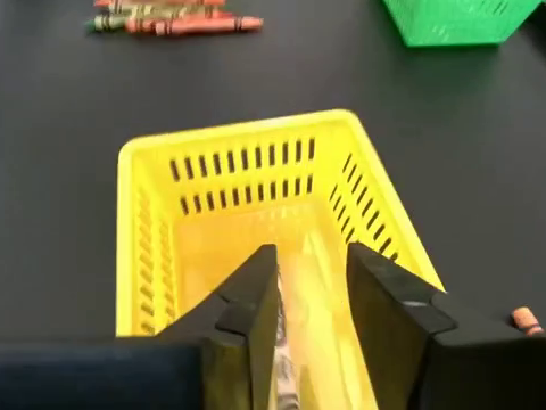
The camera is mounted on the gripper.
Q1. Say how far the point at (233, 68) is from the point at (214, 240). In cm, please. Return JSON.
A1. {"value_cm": 15.9}

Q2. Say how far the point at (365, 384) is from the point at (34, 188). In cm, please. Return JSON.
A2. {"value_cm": 21.7}

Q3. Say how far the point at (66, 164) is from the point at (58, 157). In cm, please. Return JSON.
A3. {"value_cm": 0.9}

